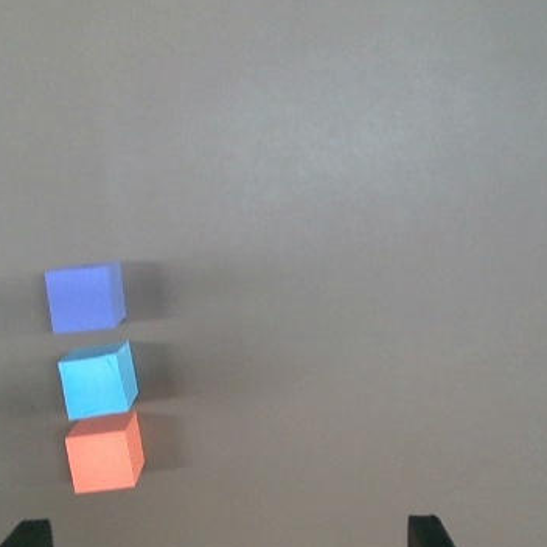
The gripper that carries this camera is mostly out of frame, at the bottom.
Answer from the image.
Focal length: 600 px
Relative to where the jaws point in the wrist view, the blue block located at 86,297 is 23 millimeters up.
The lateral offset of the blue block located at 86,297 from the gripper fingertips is 161 millimeters left.
